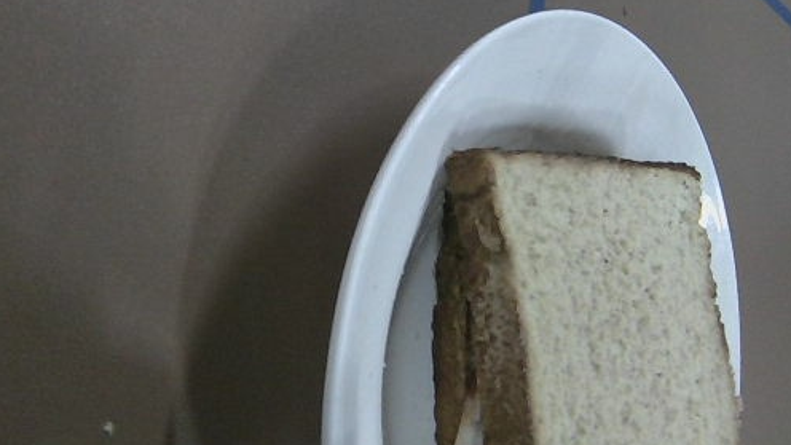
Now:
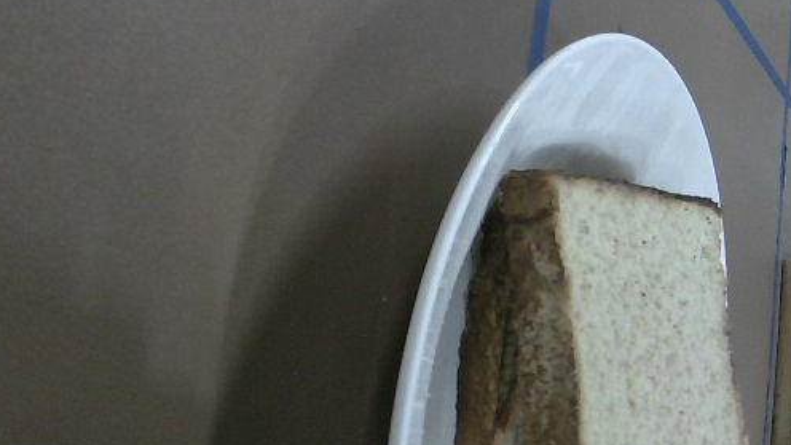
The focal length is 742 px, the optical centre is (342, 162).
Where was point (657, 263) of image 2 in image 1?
[623, 230]
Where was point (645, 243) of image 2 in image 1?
[606, 211]
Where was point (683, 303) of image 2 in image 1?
[656, 268]
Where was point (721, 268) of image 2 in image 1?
[705, 232]
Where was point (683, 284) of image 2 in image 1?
[656, 249]
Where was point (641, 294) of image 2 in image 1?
[604, 260]
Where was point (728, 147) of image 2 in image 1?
[760, 118]
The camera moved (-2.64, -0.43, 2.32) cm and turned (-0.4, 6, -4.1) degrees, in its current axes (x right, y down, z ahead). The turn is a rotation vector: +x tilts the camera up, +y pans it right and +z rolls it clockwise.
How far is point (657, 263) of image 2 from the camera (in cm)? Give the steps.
In image 1: (623, 230)
Lens distortion: small
Corrected for the turn = (623, 230) rotated by (0.4, -6, 4.1) degrees = (532, 239)
Disparity in x = 532 - 657 = -125 px
Pixels from centre = 532 - 342 = 190 px
Depth = (focal length * move right - pixels from centre * move ahead) / disparity = (742 * (-2.64) - 190 * 2.32) / (-125) = (-1958.88 - 440.8) / (-125) = -2399.68 / (-125) = 19.2 cm
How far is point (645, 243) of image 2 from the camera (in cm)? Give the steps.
In image 1: (606, 211)
Lens distortion: small
Corrected for the turn = (606, 211) rotated by (0.4, -6, 4.1) degrees = (517, 220)
Disparity in x = 517 - 645 = -128 px
Pixels from centre = 517 - 342 = 175 px
Depth = (focal length * move right - pixels from centre * move ahead) / disparity = (742 * (-2.64) - 175 * 2.32) / (-128) = (-1958.88 - 406) / (-128) = -2364.88 / (-128) = 18.5 cm
